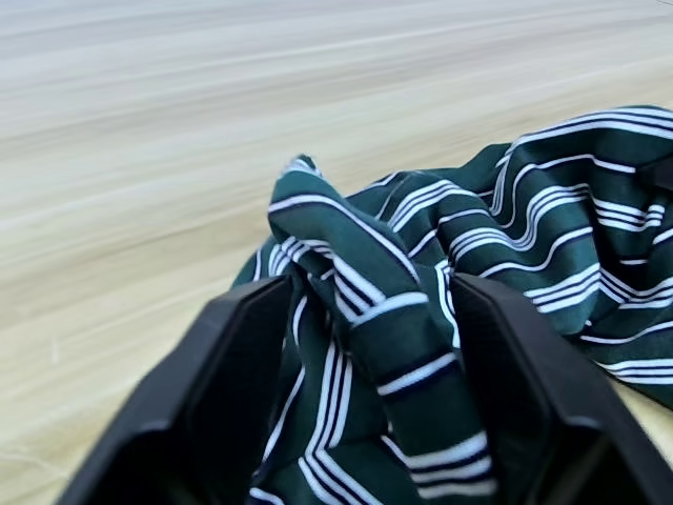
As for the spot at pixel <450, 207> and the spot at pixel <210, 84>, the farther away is the spot at pixel <210, 84>.
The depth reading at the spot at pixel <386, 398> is 7.6 centimeters.
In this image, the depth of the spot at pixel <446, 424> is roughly 7.0 centimeters.
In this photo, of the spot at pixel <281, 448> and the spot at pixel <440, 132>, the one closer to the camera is the spot at pixel <281, 448>.
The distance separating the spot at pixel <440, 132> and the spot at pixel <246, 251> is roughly 17.1 centimeters.
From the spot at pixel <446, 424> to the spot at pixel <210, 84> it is 30.1 centimeters.
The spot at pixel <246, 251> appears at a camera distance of 16.4 centimeters.
